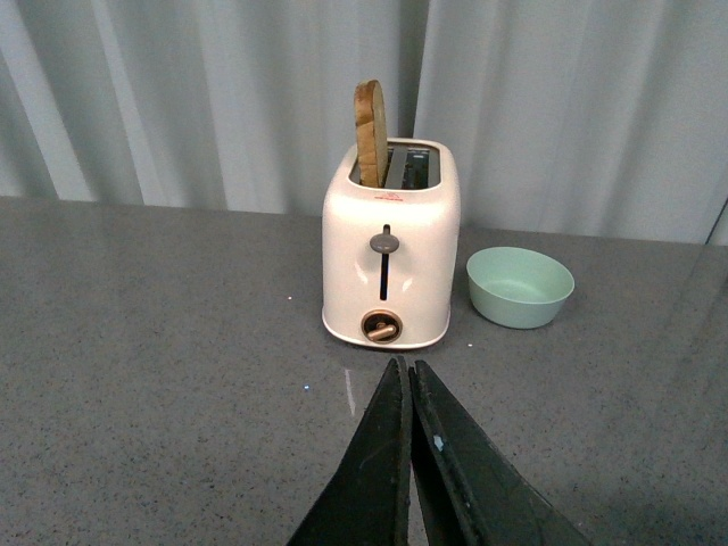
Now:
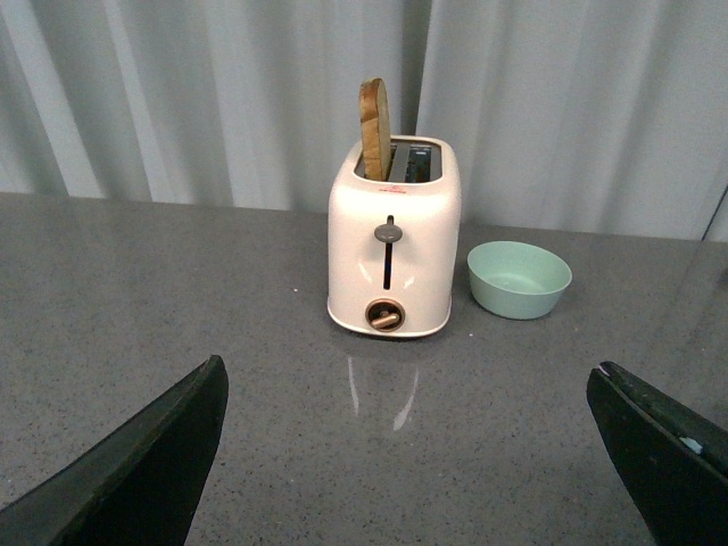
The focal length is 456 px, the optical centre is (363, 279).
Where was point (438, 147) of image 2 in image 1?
[436, 150]
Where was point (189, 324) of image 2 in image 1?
[179, 335]
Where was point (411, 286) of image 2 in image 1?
[408, 296]
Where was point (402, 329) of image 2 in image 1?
[399, 340]
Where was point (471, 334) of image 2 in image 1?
[470, 345]
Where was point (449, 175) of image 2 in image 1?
[448, 180]
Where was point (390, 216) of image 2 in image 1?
[386, 225]
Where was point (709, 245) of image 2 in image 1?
[713, 249]
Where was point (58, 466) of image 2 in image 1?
[38, 491]
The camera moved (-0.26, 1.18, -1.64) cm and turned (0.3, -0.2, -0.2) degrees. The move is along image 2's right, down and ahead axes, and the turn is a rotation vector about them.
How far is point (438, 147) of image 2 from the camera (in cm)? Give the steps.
Same point in image 1: (436, 150)
Lens distortion: small
Corrected for the turn = (436, 150) rotated by (-0.3, 0.2, 0.2) degrees = (438, 153)
Disparity in y = 153 - 147 = 6 px, too small to triangulate
Depth ~ 55.1 cm
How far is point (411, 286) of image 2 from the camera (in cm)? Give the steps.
Same point in image 1: (408, 296)
Lens distortion: small
Corrected for the turn = (408, 296) rotated by (-0.3, 0.2, 0.2) degrees = (410, 299)
Disparity in y = 299 - 286 = 13 px
Pixels from centre = 299 - 279 = 20 px
Depth = (focal length * move down - pixels from centre * move ahead) / disparity = (456 * 1.18 - 20 * (-1.64)) / 13 = (538.08 - (-32.8)) / 13 = 570.88 / 13 = 43.9 cm
